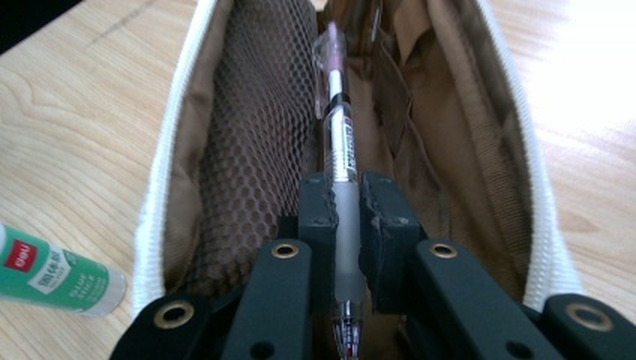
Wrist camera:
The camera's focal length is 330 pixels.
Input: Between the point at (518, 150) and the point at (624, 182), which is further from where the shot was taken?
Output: point at (624, 182)
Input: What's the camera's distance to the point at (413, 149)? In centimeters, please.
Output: 18.9
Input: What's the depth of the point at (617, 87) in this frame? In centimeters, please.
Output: 20.1
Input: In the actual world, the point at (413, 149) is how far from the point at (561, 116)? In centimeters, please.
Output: 9.5
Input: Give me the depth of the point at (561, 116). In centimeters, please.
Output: 19.5
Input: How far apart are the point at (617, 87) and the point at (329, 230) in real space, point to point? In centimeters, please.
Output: 23.2
